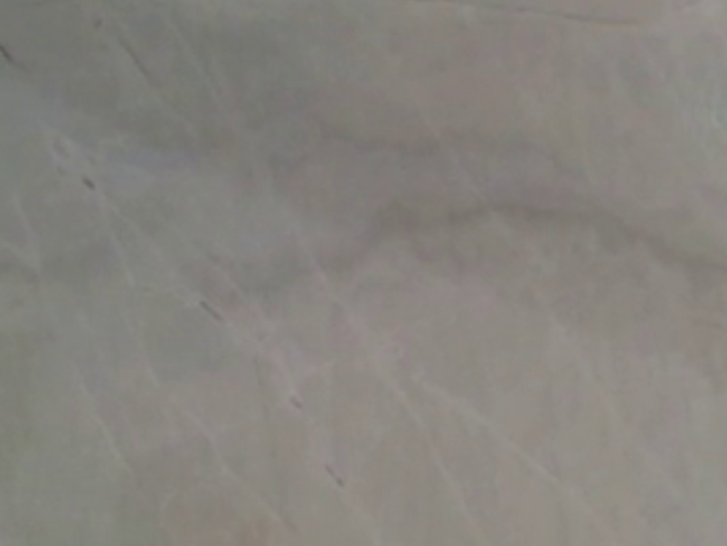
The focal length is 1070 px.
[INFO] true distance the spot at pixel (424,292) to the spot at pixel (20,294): 7.8 cm
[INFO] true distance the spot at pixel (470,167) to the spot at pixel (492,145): 0.7 cm
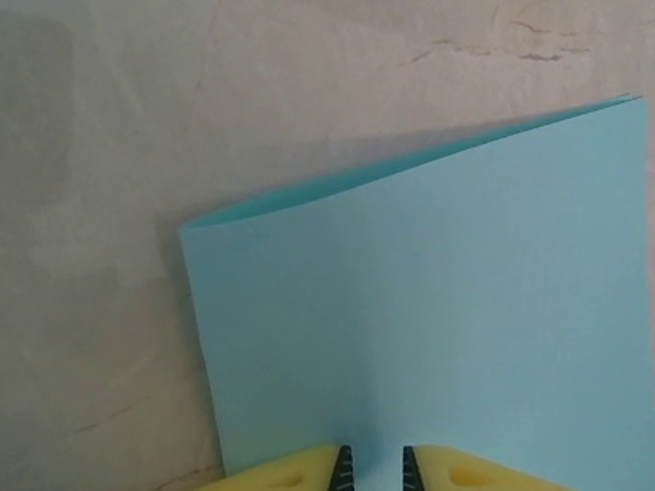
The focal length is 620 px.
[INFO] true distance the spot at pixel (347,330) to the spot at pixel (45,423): 4.0 cm
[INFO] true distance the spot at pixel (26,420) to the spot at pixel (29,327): 1.1 cm
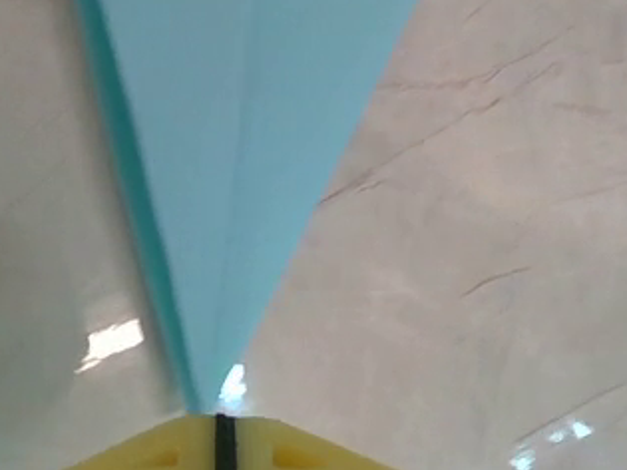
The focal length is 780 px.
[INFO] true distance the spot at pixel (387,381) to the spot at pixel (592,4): 8.7 cm
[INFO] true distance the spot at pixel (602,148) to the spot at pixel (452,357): 5.7 cm
